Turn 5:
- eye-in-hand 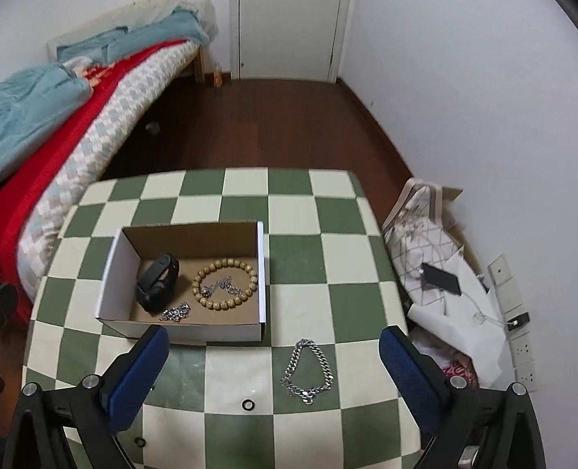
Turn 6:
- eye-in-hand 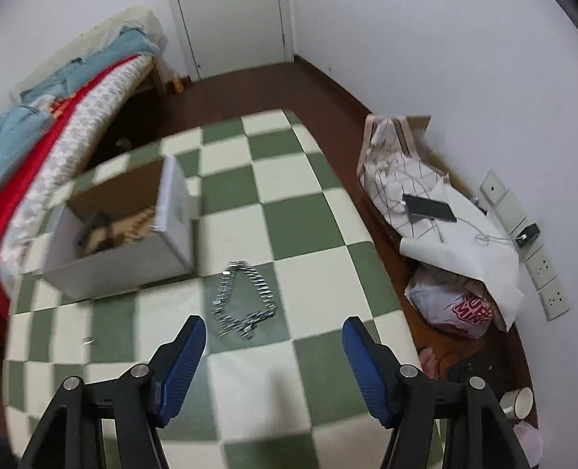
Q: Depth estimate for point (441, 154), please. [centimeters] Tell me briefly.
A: Point (441, 154) sits 71.6 cm from the camera.
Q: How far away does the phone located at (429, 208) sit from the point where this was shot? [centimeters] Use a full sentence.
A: In camera coordinates, the phone located at (429, 208) has a depth of 56.4 cm.
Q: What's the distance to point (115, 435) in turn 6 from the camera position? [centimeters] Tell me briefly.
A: The depth of point (115, 435) in turn 6 is 13.4 cm.
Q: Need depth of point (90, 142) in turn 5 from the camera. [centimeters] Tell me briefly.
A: The camera depth at point (90, 142) in turn 5 is 46.9 cm.
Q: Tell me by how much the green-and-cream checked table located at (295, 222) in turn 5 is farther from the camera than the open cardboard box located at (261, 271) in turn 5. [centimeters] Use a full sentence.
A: Taking the open cardboard box located at (261, 271) in turn 5 as the reference, the green-and-cream checked table located at (295, 222) in turn 5 is farther away by 13.0 cm.
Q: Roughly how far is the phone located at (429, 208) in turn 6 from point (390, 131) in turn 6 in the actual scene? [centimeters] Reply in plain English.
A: Straight-line distance, the phone located at (429, 208) in turn 6 to point (390, 131) in turn 6: 24.1 cm.
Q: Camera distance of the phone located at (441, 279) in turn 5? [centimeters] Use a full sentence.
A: Measured from the camera, the phone located at (441, 279) in turn 5 is 60.2 cm away.
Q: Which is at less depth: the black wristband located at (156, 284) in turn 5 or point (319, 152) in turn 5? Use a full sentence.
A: Depth-wise, of the black wristband located at (156, 284) in turn 5 and point (319, 152) in turn 5, the nearer is the black wristband located at (156, 284) in turn 5.
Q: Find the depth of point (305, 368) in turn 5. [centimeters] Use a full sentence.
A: The distance from the camera to point (305, 368) in turn 5 is 24.7 cm.
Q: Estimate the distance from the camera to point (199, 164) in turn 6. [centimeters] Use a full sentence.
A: The distance from the camera to point (199, 164) in turn 6 is 33.7 cm.
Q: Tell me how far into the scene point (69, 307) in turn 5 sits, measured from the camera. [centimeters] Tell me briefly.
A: Point (69, 307) in turn 5 sits 24.3 cm from the camera.
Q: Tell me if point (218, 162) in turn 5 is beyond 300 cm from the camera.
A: Nope
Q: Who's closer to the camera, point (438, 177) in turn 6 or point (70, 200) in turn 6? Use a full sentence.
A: Comparing how far point (438, 177) in turn 6 and point (70, 200) in turn 6 are from the camera, the nearer is point (70, 200) in turn 6.
